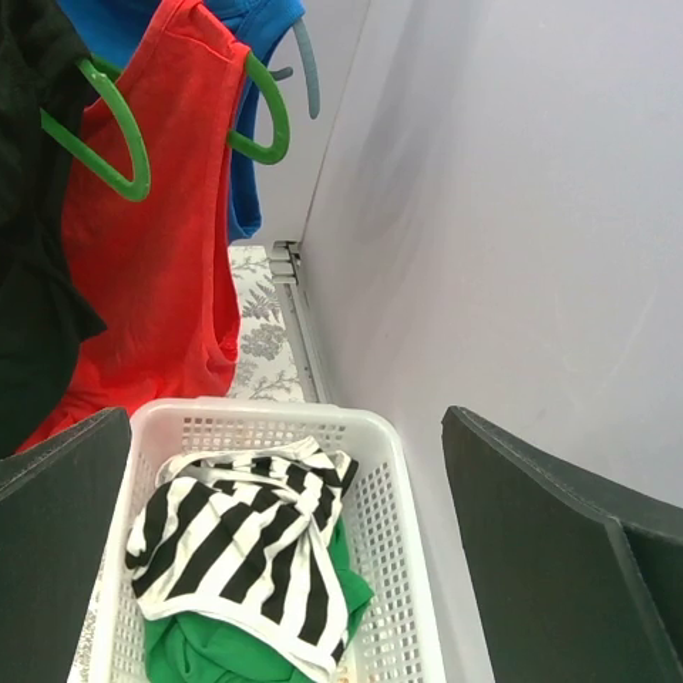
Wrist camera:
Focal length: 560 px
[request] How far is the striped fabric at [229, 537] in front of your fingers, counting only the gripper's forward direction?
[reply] about 10.7 cm
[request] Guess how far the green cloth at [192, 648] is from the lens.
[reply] about 46.4 cm
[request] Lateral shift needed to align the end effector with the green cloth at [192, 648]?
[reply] 8.0 cm left
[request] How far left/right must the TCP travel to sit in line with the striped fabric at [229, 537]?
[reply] 5.2 cm left
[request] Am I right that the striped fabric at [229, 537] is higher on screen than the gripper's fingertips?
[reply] no
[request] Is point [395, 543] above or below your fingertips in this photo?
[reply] below
